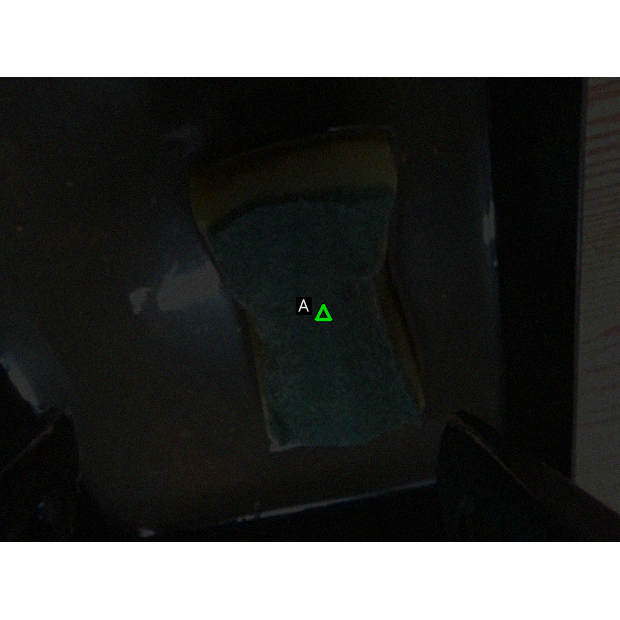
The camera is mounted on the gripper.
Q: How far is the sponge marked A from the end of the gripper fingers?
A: 2.7 in
